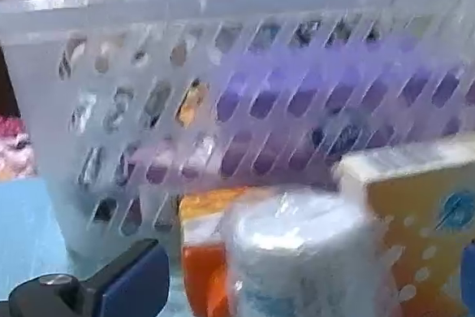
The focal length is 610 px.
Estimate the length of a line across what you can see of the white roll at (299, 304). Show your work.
Physical size ≈ 4.9 cm
Edge pixels: (232, 310), (392, 296)
Size in the image = √((392 − 232)² + (310 − 296)²) = 161 px
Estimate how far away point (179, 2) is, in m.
0.233
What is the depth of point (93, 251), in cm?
28.6
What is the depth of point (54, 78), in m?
0.244
